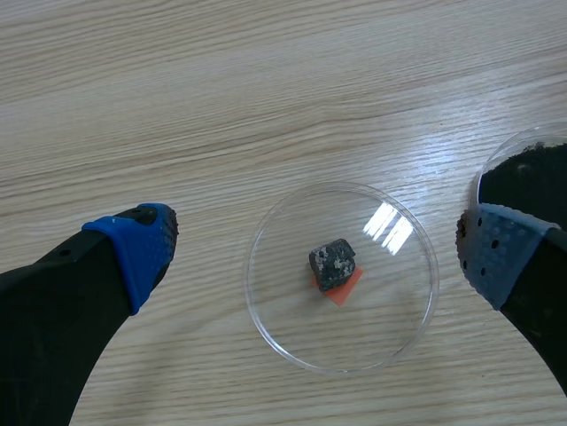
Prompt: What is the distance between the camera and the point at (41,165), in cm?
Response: ~21.8 cm

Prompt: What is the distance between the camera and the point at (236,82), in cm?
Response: ~21.9 cm

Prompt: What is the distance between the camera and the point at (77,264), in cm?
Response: ~7.4 cm

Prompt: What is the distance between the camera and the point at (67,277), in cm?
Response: ~7.1 cm

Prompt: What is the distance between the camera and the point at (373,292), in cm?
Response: ~17.1 cm

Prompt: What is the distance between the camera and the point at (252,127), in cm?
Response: ~20.7 cm

